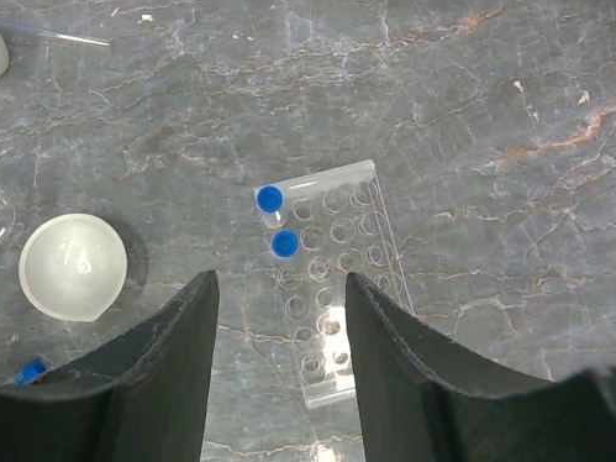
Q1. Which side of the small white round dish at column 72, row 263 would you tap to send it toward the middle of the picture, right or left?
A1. Left.

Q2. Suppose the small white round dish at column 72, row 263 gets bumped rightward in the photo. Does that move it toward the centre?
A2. Yes.

